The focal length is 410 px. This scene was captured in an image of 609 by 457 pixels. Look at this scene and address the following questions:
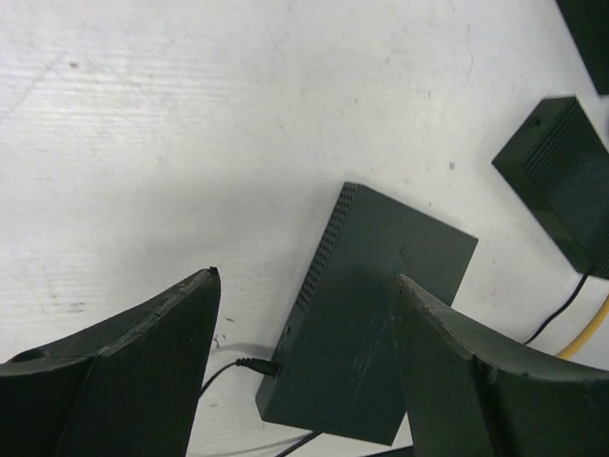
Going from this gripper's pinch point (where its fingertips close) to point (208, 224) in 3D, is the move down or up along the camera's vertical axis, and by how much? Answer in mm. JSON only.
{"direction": "up", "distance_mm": 21}

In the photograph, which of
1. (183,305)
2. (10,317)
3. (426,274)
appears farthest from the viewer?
(426,274)

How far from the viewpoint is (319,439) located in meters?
0.297

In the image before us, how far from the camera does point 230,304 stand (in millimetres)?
262

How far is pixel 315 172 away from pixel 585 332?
0.293 m

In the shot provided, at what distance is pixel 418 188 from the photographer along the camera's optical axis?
287mm

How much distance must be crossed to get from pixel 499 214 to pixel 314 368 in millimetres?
182

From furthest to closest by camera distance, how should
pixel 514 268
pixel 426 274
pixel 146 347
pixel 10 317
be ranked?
pixel 514 268 > pixel 426 274 > pixel 10 317 > pixel 146 347

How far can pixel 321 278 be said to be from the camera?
0.250 metres

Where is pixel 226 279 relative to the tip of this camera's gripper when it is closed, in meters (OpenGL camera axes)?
(-0.048, -0.013, -0.109)

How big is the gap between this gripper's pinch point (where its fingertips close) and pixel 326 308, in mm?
110

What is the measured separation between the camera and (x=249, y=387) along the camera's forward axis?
27.5 centimetres

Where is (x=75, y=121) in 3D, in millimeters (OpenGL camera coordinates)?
(-121, 57, -221)

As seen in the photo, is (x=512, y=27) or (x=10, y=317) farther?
(x=512, y=27)

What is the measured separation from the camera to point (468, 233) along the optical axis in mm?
306

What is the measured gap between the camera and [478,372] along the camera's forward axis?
6.6 centimetres

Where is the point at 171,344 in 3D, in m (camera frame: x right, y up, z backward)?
(-0.034, -0.029, -0.105)

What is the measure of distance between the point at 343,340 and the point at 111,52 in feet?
0.694

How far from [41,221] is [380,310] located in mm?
203

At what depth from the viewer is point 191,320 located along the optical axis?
12.1 centimetres

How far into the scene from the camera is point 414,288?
12.2 cm

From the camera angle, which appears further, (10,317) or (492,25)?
(492,25)

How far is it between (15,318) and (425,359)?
230 millimetres

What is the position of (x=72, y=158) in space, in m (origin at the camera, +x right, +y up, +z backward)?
(-0.124, 0.037, -0.224)

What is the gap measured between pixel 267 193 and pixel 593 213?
24.7 centimetres

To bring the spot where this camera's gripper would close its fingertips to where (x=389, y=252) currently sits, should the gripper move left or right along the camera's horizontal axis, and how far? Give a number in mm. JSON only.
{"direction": "right", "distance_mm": 55}

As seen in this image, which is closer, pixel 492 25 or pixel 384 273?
pixel 384 273
